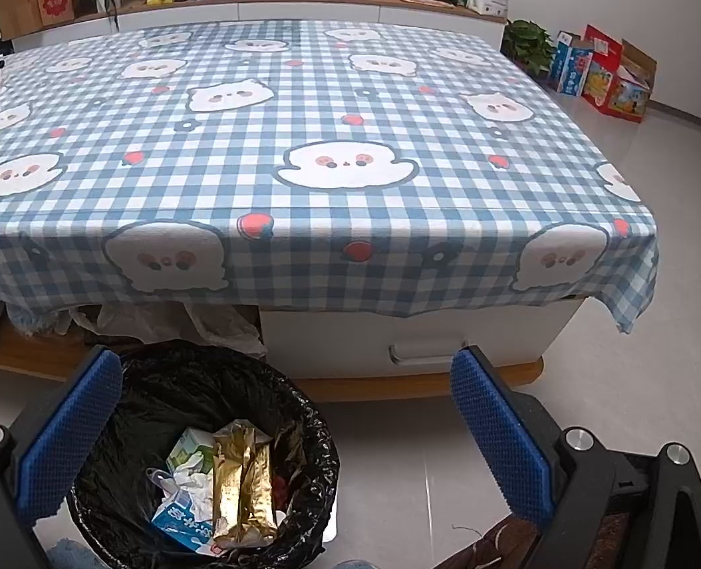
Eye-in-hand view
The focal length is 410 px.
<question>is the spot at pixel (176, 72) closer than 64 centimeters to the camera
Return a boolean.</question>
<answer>true</answer>
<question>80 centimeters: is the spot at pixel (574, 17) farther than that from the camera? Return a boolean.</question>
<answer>true</answer>
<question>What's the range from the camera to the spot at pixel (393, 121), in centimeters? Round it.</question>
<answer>It's 41 centimeters away.</answer>
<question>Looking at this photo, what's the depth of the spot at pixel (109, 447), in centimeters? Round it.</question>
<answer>Close to 39 centimeters.</answer>
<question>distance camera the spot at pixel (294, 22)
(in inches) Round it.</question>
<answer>The camera is 26 inches from the spot at pixel (294, 22).</answer>
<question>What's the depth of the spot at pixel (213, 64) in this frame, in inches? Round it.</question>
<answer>19 inches from the camera.</answer>
